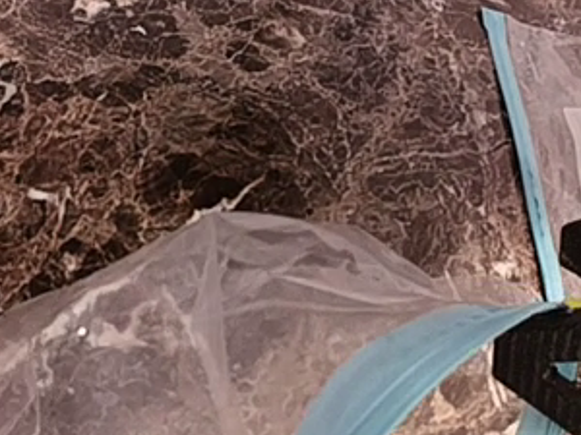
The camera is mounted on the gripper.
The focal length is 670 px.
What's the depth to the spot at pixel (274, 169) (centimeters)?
26.8
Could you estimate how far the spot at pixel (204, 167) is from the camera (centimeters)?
25.4
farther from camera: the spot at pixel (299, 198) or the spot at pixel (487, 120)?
spot at pixel (487, 120)
